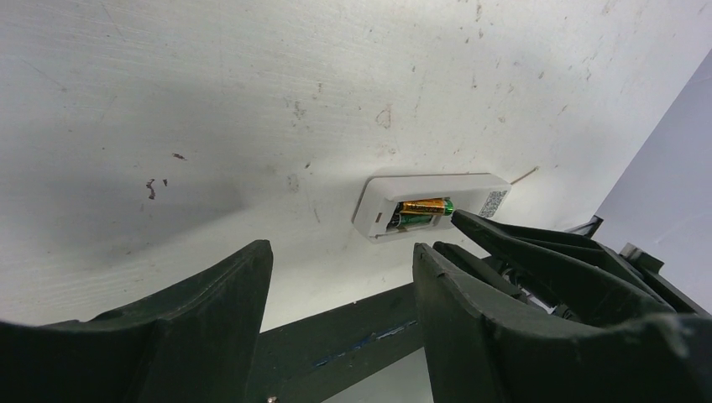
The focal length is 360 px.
The along-axis distance from the fingertips to the QR label works out to 10.5 cm.
Along the gripper's pointing direction, the gold-orange battery lies ahead of the fingertips by 6.3 cm.
The off-center distance of the gold-orange battery from the gripper centerline is 5.4 cm to the right.
Lining my fingers up with the QR label takes a sideways move of 11.5 cm to the right.
